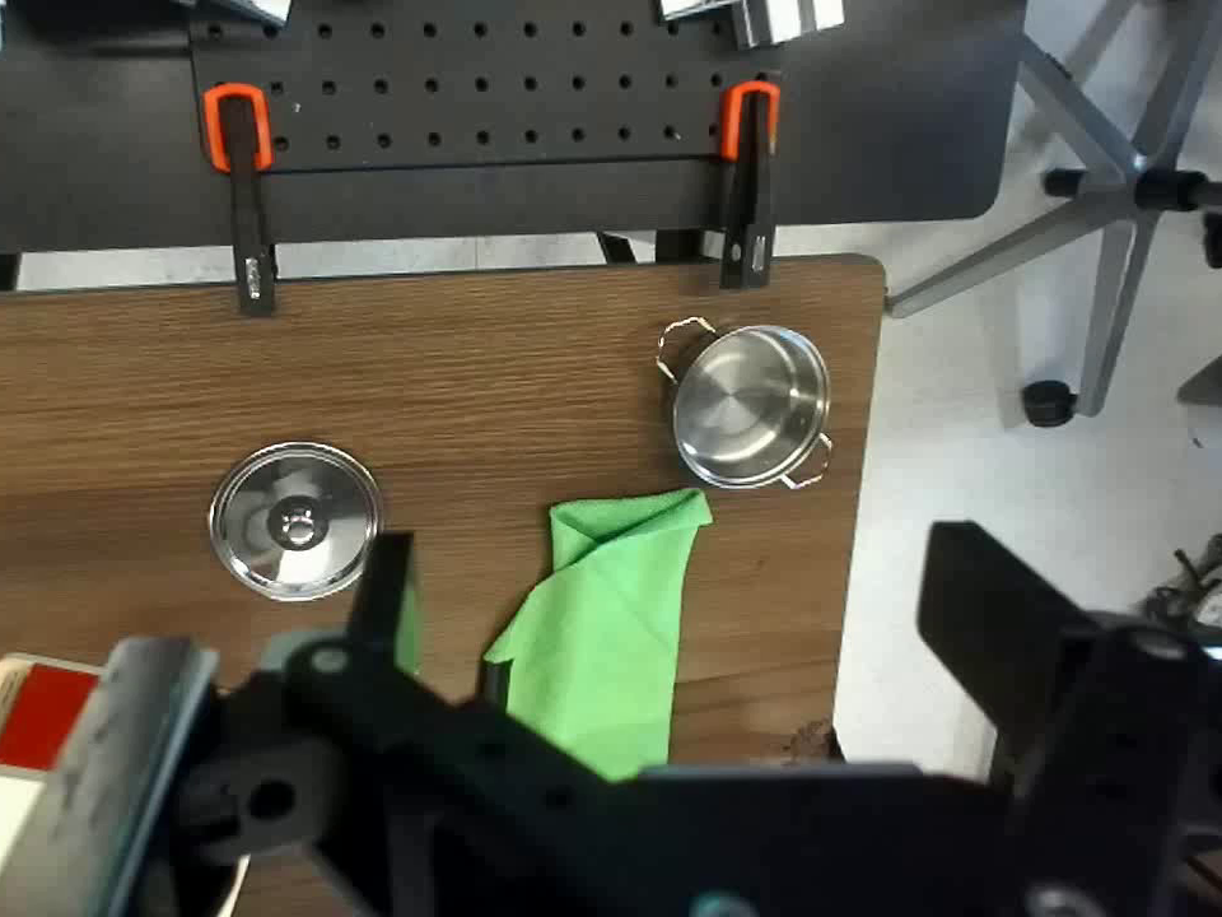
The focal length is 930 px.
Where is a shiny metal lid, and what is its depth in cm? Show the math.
Position in the image: (297, 498)
Edges: (262, 592), (325, 445)
Span in pixels = √((325 − 262)² + (592 − 445)²) = 160 px
Real span ≈ 9.5 cm
Distance from the camera = focal length × real span / span in pixels = 930 × 9.5 / 160 = 55.2 cm
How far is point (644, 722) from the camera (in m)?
0.606
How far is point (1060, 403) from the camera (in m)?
1.345
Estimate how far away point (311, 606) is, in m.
0.555
